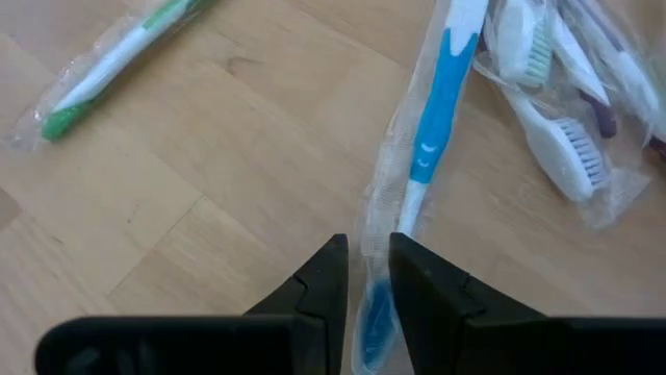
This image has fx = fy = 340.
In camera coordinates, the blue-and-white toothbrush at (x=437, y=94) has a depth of 11.3 cm.
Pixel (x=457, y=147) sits 12.2 cm from the camera.
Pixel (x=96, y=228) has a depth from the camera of 11.7 cm.
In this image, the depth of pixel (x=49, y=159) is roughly 12.7 cm.
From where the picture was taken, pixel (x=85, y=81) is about 13.2 cm away.
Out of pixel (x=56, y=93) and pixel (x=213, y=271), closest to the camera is pixel (x=213, y=271).
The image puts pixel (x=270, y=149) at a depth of 12.4 cm.
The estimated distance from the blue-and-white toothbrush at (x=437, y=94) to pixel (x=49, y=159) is 14.6 cm.
